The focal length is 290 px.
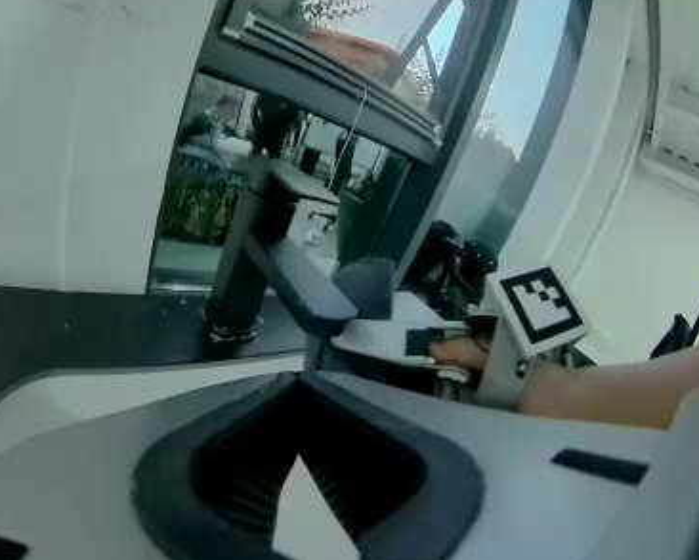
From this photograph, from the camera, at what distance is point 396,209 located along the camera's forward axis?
0.999 metres

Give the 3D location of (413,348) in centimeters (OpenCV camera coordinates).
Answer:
(4.6, 4.9, 21.0)

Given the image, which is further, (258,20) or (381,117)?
(381,117)

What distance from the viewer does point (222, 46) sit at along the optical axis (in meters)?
0.381

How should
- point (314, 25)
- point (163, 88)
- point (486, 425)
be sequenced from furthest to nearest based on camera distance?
point (314, 25), point (163, 88), point (486, 425)

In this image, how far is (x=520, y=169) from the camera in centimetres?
143.6

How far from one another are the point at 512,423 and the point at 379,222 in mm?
998

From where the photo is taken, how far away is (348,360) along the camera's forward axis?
0.737 ft

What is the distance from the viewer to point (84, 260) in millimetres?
229

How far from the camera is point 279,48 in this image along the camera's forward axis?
43.9 centimetres

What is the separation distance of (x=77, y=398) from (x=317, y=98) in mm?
653

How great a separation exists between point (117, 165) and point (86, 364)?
0.188 meters

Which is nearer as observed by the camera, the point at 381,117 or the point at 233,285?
the point at 233,285

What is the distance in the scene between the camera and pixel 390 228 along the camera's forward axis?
1.022m

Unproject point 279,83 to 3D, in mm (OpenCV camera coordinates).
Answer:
(-130, -398, 486)

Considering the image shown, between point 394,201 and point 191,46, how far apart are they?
2.862 ft

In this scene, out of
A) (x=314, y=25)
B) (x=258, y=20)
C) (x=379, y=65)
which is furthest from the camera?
(x=379, y=65)

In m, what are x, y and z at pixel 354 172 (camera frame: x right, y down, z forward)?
(0.023, -0.357, 0.927)

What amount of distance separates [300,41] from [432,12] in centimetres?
48.6

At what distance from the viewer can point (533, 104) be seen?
1.224 metres

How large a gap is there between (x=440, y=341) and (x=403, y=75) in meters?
0.793

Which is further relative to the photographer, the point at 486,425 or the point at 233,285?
the point at 233,285

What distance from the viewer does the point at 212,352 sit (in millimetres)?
271
